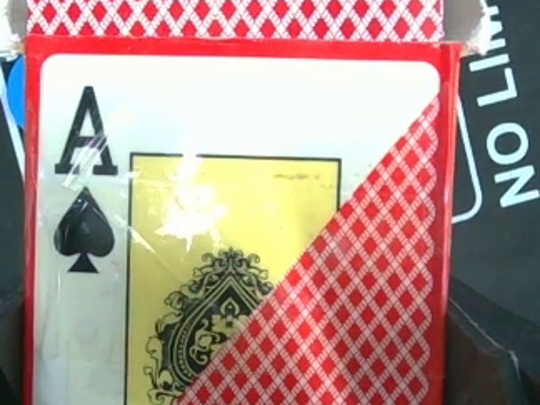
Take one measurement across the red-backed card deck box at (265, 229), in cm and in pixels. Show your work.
Actual size ≈ 6.2 cm
Edges: (28, 227), (448, 232)
Size in pixels = √((448 - 28)² + (232 - 227)²) = 420 px
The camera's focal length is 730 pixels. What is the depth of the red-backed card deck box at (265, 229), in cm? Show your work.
Depth = focal length × actual size / size in pixels = 730 × 6.2 / 420 = 10.8 cm
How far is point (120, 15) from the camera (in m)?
0.11
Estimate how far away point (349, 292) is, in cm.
10.6
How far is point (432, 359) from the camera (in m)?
0.10
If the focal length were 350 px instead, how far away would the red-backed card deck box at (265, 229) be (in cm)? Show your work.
Depth = focal length × actual size / size in pixels = 350 × 6.2 / 420 = 5.2 cm
